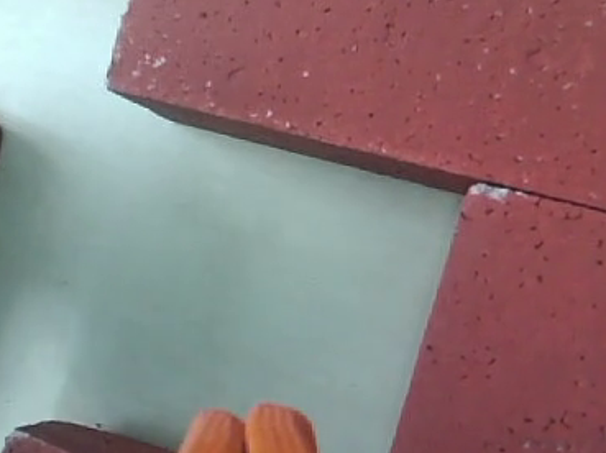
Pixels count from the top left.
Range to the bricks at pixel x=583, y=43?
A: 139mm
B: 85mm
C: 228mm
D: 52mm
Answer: C: 228mm
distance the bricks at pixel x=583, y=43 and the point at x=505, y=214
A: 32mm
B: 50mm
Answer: B: 50mm
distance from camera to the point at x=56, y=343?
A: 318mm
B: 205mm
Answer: A: 318mm
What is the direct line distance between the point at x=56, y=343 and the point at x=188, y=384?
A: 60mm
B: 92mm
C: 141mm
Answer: A: 60mm
